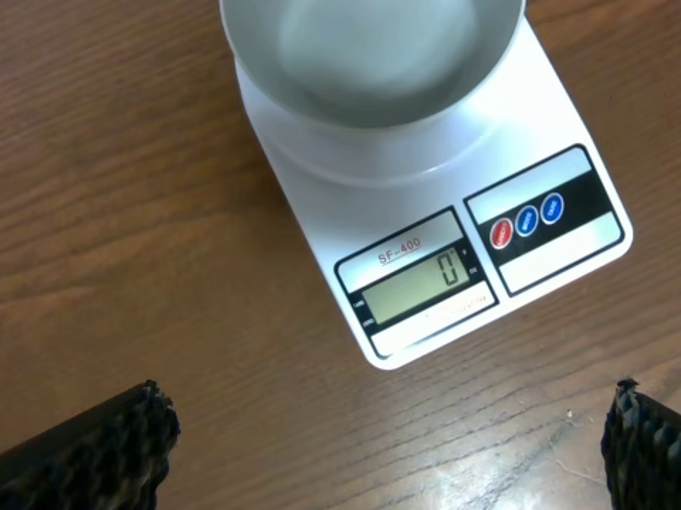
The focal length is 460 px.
How far must the end effector move forward until its tips are level with the white scale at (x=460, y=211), in inches? Digits only.
=> 5.8
Is the closest approach of the TCP's axis to the display within 0.74 inches? (yes/no)
=> No.
Should the end effector go left or right so it's aligned with the white scale?
=> right
What's the forward offset of the display from the fingertips along the tool axis, in inches? Digits only.
=> 5.3
